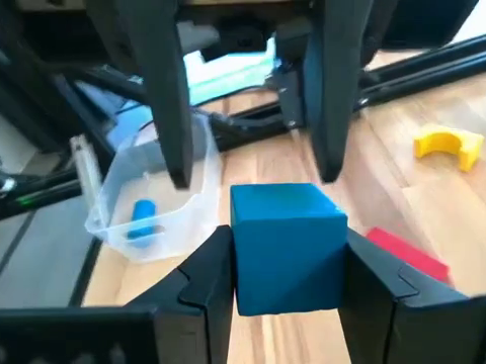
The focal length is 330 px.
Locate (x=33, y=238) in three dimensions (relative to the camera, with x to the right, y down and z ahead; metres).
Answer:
(-1.290, 0.353, 2.040)

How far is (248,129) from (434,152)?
261 millimetres

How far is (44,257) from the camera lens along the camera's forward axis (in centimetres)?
186.4

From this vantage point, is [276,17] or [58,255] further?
[58,255]

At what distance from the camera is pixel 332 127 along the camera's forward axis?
9.0 cm

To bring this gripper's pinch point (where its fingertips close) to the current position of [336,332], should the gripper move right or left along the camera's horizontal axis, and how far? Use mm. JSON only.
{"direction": "right", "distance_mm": 69}

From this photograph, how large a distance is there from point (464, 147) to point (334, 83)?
336mm

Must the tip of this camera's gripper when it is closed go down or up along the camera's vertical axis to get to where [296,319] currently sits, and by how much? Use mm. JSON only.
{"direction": "down", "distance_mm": 110}

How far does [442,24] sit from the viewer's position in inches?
4.85

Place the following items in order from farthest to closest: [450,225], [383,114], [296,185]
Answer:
[383,114] > [450,225] > [296,185]

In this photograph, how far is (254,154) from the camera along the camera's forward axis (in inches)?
19.83

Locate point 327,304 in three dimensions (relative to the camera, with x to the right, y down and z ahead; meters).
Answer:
(0.024, 0.034, 0.090)

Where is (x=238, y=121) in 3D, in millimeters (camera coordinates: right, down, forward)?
(-7, -95, 521)

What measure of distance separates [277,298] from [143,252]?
0.342 meters

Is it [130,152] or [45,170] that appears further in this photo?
[45,170]

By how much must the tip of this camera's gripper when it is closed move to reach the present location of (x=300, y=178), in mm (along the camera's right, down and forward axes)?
(63, -24, 327)

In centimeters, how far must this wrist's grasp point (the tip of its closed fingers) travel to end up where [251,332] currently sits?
23.6

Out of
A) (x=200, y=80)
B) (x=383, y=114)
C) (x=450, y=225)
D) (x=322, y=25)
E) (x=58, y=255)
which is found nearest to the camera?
(x=322, y=25)

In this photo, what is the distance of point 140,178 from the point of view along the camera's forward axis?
54.6 cm

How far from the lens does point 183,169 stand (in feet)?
0.318

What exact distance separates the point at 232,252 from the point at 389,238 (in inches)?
10.56

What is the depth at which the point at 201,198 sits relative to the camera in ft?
1.246

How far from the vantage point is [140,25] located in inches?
3.57

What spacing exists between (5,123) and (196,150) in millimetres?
2955

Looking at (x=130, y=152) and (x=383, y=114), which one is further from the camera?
(x=130, y=152)

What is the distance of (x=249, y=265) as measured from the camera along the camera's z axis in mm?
88

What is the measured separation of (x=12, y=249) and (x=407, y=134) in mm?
2339
